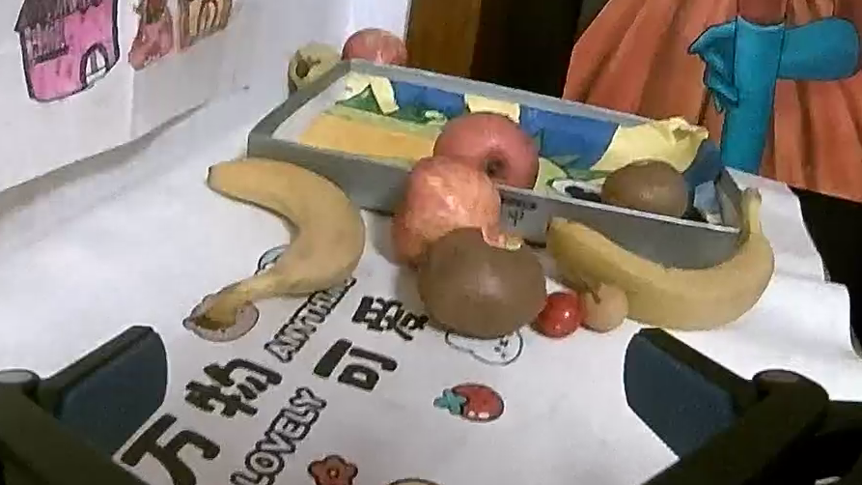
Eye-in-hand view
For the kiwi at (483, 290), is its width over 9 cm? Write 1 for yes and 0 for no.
0
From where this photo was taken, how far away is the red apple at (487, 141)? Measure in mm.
The depth is 457 mm.
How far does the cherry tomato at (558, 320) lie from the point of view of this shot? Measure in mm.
Roughly 363 mm from the viewpoint.
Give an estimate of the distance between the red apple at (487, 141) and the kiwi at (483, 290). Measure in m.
Around 0.138 m, point to point.
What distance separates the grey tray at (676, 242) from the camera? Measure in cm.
I'd estimate 43.4 cm.
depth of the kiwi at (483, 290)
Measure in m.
Somewhere near 0.342 m.
